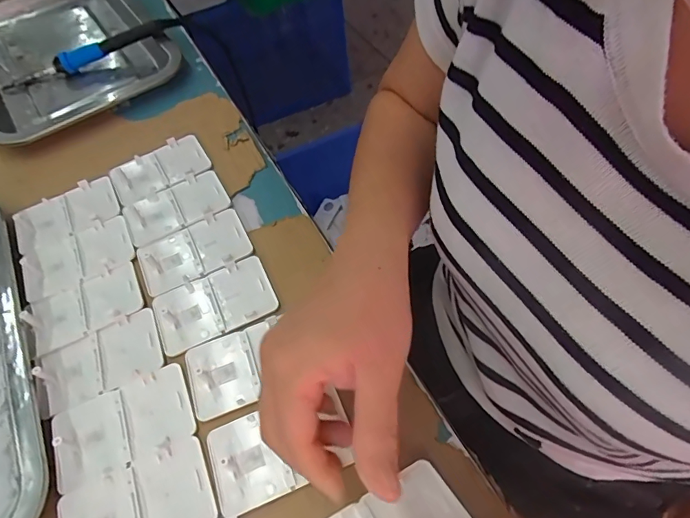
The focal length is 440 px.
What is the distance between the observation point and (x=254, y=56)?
1384 millimetres

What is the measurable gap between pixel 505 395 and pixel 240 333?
20.3cm

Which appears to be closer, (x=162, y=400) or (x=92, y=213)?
(x=162, y=400)

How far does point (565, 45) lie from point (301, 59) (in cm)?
146.4

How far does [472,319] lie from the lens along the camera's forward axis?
32.4 centimetres

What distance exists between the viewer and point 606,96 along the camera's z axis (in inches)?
7.57

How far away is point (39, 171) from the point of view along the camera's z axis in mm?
441

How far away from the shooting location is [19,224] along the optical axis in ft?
1.23

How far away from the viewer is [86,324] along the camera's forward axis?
0.33 meters

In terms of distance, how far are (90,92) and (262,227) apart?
0.991 feet

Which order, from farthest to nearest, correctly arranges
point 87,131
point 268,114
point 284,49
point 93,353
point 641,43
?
point 268,114, point 284,49, point 87,131, point 93,353, point 641,43

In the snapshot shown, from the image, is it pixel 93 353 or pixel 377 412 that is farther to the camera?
pixel 93 353

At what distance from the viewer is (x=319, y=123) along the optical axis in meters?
1.69

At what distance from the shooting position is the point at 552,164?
0.21 metres

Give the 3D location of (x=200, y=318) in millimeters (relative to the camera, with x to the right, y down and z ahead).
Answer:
(-107, 44, 325)

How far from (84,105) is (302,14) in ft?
3.58

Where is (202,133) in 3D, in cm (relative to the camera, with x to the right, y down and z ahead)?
(-14.4, -12.7, 44.3)

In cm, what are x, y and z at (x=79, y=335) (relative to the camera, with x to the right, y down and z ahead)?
(-19.5, 5.6, 32.2)

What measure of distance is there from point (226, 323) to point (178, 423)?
7.3 centimetres

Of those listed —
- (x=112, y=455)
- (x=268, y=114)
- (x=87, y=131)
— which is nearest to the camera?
(x=112, y=455)

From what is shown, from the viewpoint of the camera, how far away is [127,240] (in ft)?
1.20

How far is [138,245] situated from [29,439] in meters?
0.15
